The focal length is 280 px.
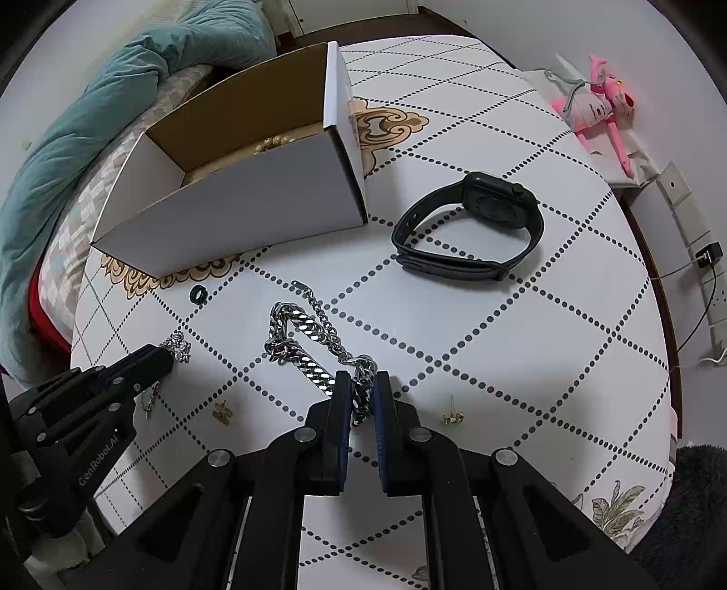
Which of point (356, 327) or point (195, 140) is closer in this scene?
point (356, 327)

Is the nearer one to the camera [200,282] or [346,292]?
[346,292]

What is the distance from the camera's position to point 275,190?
116 millimetres

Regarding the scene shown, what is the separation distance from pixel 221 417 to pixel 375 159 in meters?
0.187

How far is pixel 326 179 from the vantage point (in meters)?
0.114

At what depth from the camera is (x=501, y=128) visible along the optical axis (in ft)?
0.511

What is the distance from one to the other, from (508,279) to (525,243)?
2.5 centimetres

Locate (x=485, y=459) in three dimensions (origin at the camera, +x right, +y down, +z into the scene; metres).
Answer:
(0.036, 0.043, 0.067)

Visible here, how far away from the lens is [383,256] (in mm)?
146

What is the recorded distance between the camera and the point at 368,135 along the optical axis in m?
0.175

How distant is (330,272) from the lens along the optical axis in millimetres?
149

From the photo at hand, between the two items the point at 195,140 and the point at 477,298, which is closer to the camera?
the point at 477,298

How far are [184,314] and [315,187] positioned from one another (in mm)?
125

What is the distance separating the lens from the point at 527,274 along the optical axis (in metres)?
0.127

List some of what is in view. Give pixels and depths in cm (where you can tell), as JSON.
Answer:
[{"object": "black smartwatch", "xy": [473, 227], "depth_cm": 14.0}, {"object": "heavy silver chain", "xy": [308, 325]}, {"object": "pink plush toy", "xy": [600, 105]}]

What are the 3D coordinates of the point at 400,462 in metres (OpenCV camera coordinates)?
(0.011, 0.042, 0.068)

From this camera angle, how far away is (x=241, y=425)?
0.136 meters

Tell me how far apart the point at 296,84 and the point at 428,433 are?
0.733ft
